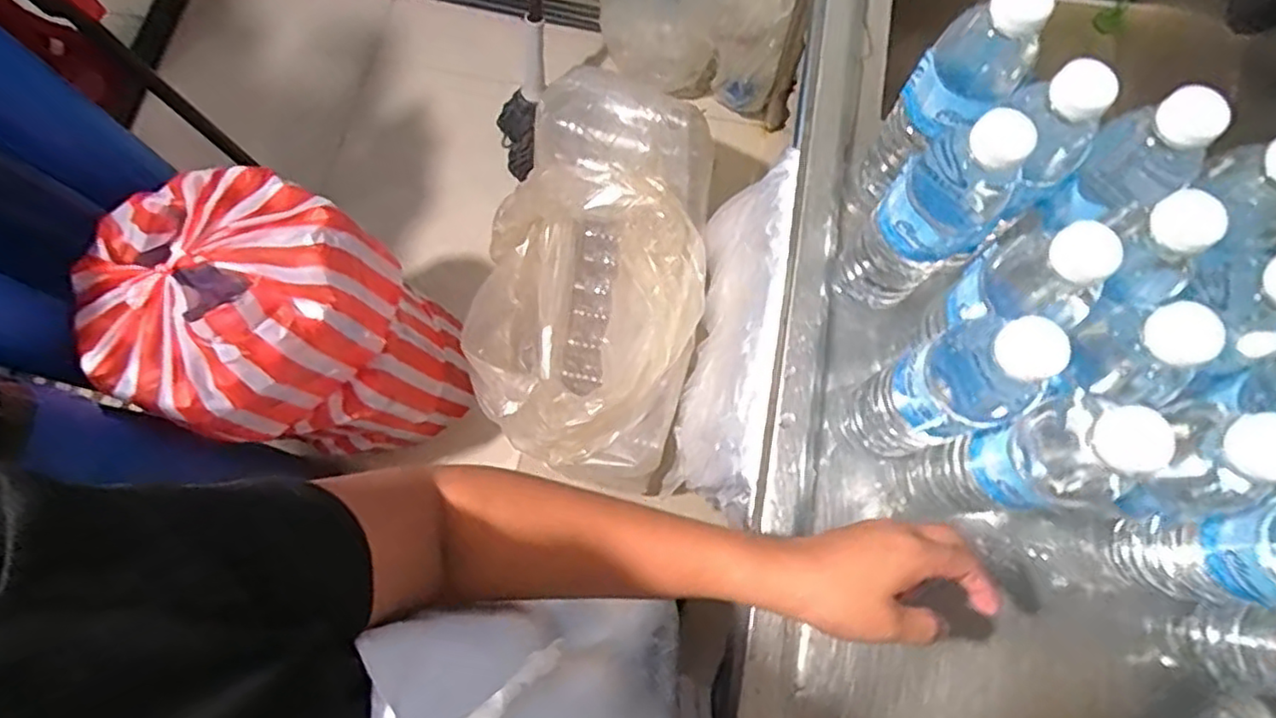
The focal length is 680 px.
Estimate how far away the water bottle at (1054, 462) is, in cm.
41.4
